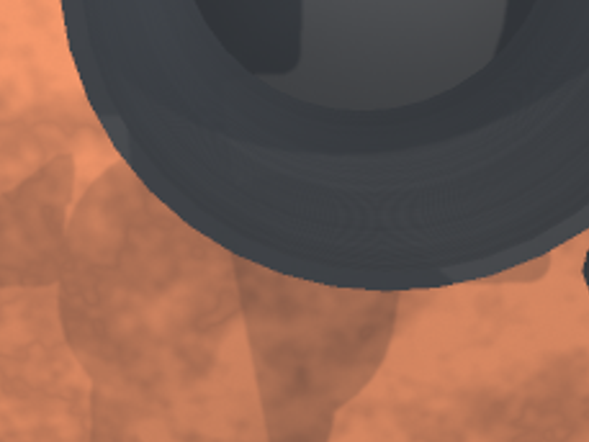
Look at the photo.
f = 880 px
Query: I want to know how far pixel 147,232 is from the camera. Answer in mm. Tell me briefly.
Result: Pixel 147,232 is at a depth of 225 mm.
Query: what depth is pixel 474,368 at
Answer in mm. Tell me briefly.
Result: The depth of pixel 474,368 is 238 mm.
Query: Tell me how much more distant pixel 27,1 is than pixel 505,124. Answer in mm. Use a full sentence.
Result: Along the viewing axis, pixel 27,1 lies beyond pixel 505,124 by 35 mm.
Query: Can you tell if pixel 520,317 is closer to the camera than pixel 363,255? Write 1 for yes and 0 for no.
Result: 0
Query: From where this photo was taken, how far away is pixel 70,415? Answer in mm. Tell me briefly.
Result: Pixel 70,415 is at a depth of 248 mm.
